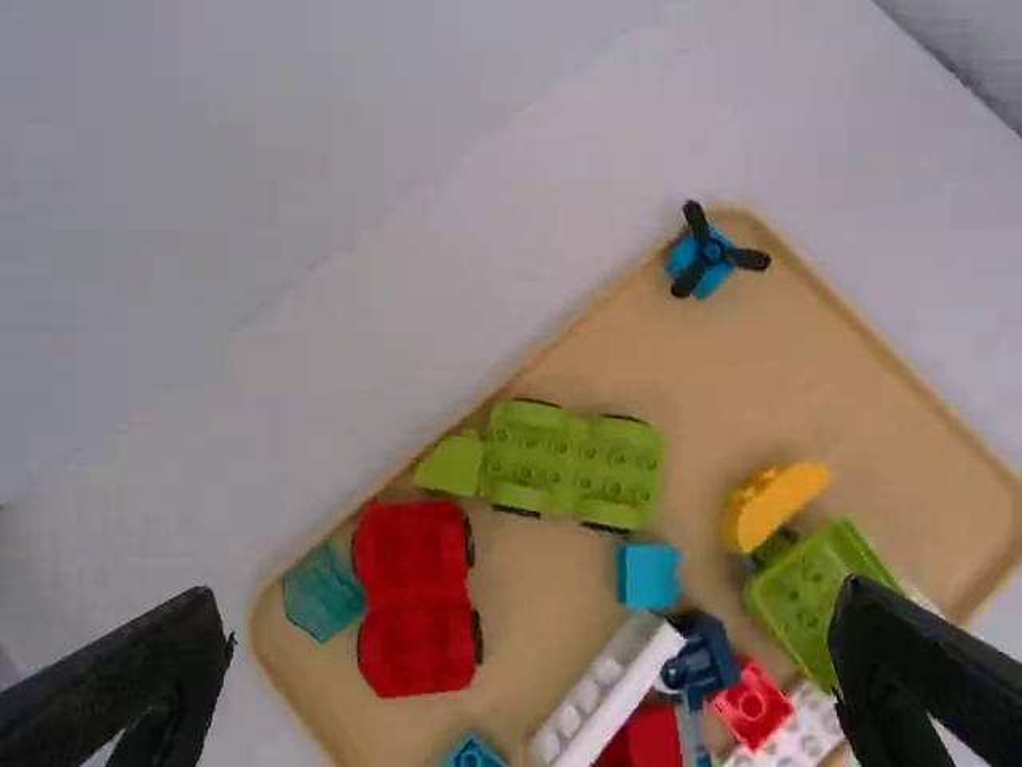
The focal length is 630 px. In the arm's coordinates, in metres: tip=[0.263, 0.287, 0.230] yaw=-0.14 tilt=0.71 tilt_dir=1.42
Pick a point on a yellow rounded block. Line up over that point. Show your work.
Yellow rounded block: at (775, 504)
Going straight down, the gripper lands at: (523, 571)
Error right in the picture ≈ 0.131 m
Error up in the picture ≈ 0.035 m
Picture right, in the arm's axes = (cos(yaw), sin(yaw)) = (cos(-0.14), sin(-0.14)) = (0.990, -0.140)
Picture up, in the arm's axes = (-sin(yaw), cos(yaw)) = (0.140, 0.990)
Move = error right × picture right + error up × picture up = 0.131 × (0.990, -0.140) + 0.035 × (0.140, 0.990) = (0.135, 0.016) m
New position = tip + move = (0.263, 0.287) + (0.135, 0.016) = (0.398, 0.303) m
Distance to move = √(0.135² + 0.016²) = 0.136 m
Lined up already (within 0.02 m)? 0.136 ≥ 0.02, so no
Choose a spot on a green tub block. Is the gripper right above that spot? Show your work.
Green tub block: at (818, 588)
Going straight down, the gripper lands at: (523, 571)
Error right in the picture ≈ 0.154 m
Error up in the picture ≈ -0.009 m
Picture right, in the arm's axes = (cos(yaw), sin(yaw)) = (cos(-0.14), sin(-0.14)) = (0.990, -0.140)
Picture up, in the arm's axes = (-sin(yaw), cos(yaw)) = (0.140, 0.990)
Move = error right × picture right + error up × picture up = 0.154 × (0.990, -0.140) + (-0.009) × (0.140, 0.990) = (0.151, -0.030) m
New position = tip + move = (0.263, 0.287) + (0.151, -0.030) = (0.414, 0.257) m
Distance to move = √(0.151² + (-0.030)²) = 0.154 m
Lined up (within 0.02 m)? 0.154 ≥ 0.02, so no
